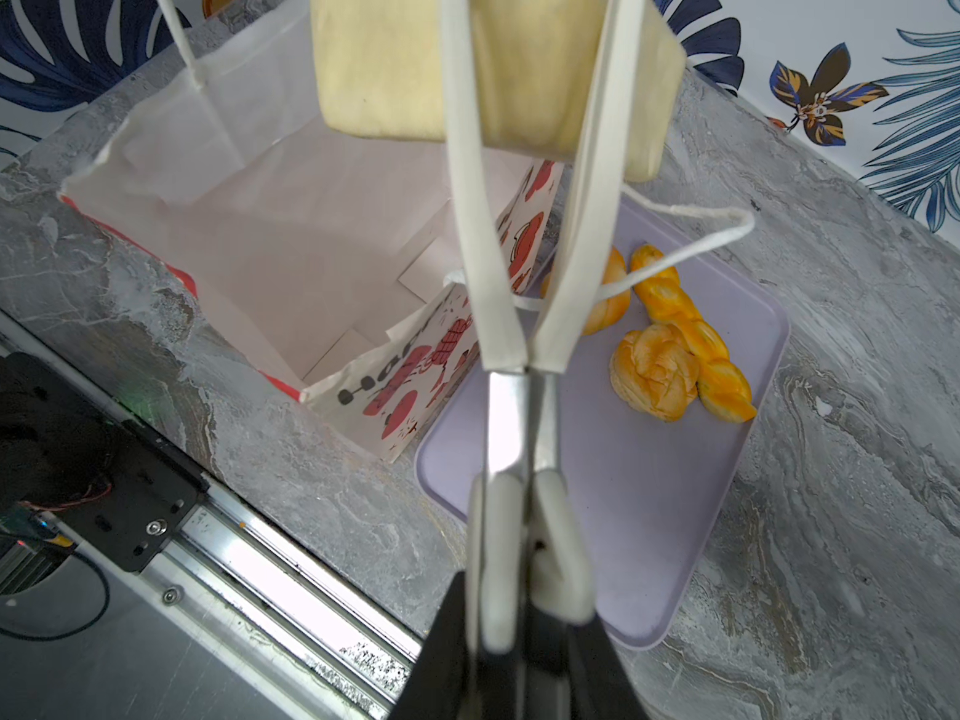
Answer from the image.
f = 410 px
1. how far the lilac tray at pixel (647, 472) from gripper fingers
34.8cm
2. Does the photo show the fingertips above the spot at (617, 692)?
yes
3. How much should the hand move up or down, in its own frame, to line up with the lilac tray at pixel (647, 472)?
down by 19.1cm
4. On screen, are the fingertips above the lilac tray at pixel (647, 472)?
no
